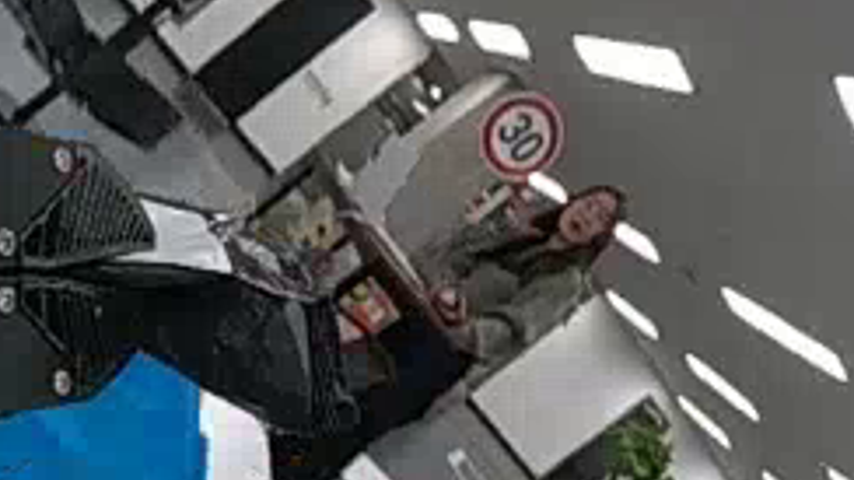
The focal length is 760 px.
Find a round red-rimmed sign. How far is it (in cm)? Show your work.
Position in the image: (523, 134)
Edge pixels: (483, 157), (559, 114)
Apparent span = √((559 - 483)² + (157 - 114)²) = 87 px
Real span ≈ 46.3 cm
Distance = focal length × real span / apparent span = 760 × 46.3 / 87 = 404.5 cm
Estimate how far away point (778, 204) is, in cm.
399.8
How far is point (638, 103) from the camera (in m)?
4.66
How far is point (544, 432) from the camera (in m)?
7.67
